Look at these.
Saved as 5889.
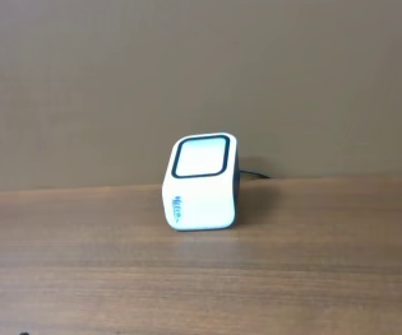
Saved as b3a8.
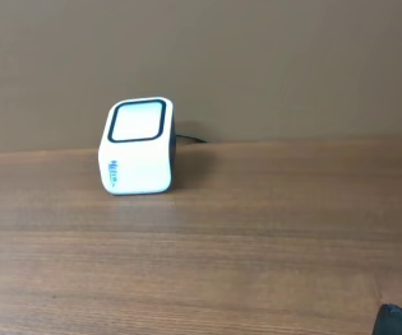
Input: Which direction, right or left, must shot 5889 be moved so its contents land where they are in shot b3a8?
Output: left
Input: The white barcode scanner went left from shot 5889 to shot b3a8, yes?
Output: yes
